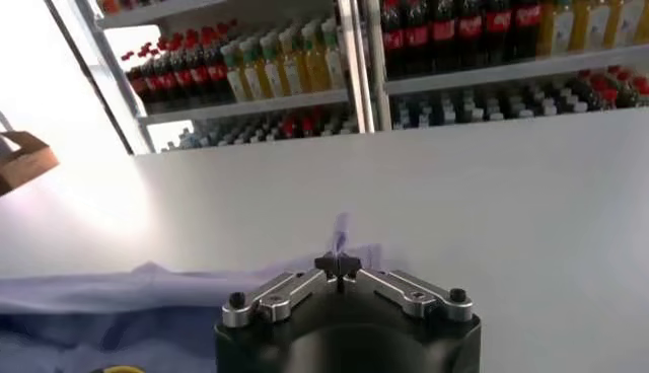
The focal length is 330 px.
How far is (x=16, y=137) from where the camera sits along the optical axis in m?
2.330

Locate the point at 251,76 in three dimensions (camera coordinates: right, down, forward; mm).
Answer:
(-260, -381, 1132)

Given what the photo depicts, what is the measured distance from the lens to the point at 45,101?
224.9 centimetres

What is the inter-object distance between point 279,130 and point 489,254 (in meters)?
1.072

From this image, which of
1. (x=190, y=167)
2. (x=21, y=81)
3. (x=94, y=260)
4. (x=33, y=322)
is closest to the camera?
(x=33, y=322)

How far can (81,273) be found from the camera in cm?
40.2

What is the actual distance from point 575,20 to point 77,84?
257.6cm

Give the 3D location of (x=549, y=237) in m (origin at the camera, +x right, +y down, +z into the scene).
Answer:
(0.208, 0.047, 0.310)

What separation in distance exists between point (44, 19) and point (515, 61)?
2.470 metres

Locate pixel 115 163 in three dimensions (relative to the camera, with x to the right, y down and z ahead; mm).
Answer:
(-466, -53, 721)

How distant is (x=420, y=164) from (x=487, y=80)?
2.156 feet

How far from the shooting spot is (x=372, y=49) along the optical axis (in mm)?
974

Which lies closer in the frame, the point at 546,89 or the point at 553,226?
the point at 553,226

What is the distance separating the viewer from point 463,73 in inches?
37.54

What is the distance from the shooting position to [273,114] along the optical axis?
4.640ft

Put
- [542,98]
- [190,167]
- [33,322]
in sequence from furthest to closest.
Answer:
[542,98]
[190,167]
[33,322]

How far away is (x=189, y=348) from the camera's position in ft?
0.940

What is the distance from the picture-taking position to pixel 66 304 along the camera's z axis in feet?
1.141

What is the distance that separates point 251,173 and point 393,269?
0.310 m

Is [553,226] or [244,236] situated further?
[244,236]

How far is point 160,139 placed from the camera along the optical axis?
2123mm

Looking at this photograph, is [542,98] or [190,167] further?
[542,98]

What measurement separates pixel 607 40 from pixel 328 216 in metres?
0.951
